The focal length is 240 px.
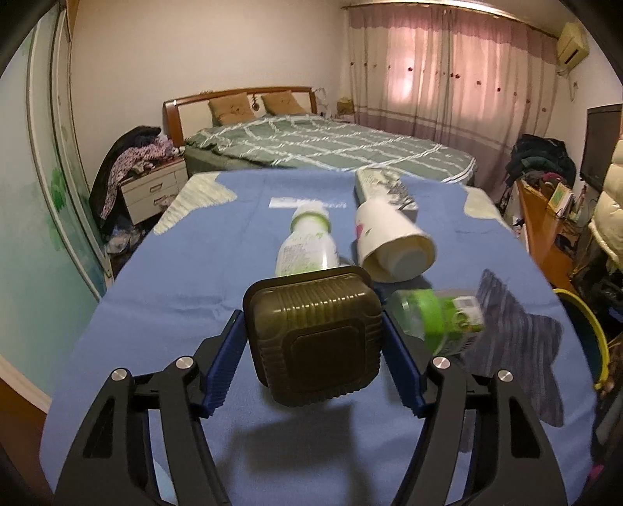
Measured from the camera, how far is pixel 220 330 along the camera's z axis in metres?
0.186

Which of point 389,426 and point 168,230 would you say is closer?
point 389,426

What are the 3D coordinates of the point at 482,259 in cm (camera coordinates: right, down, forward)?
(23.2, 0.4, 25.9)

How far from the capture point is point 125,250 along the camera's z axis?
59.17 inches

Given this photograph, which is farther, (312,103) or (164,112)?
(312,103)

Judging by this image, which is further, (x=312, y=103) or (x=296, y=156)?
(x=312, y=103)

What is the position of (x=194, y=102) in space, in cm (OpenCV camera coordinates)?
(-107.5, -144.1, 171.2)

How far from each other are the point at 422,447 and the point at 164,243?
33.7cm

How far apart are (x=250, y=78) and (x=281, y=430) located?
2.873 meters

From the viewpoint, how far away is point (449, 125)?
2.227 metres

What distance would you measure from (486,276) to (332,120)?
116.66 inches

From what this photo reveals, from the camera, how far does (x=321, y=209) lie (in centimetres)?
23.3

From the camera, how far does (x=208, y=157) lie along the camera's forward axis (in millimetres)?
1515

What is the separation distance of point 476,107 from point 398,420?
125.70 inches

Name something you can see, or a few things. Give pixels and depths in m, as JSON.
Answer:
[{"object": "white bottle", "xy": [306, 247], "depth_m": 0.172}, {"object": "green-labelled bottle", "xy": [440, 319], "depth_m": 0.136}, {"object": "dark plastic container", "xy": [314, 339], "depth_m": 0.092}, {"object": "paper cup", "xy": [389, 243], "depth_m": 0.200}, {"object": "table", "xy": [187, 273], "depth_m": 0.240}, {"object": "bed", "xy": [331, 146], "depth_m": 1.487}]

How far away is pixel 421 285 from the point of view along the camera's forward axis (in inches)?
8.99

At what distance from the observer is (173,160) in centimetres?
163.1

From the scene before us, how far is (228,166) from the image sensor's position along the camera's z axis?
1.327 meters
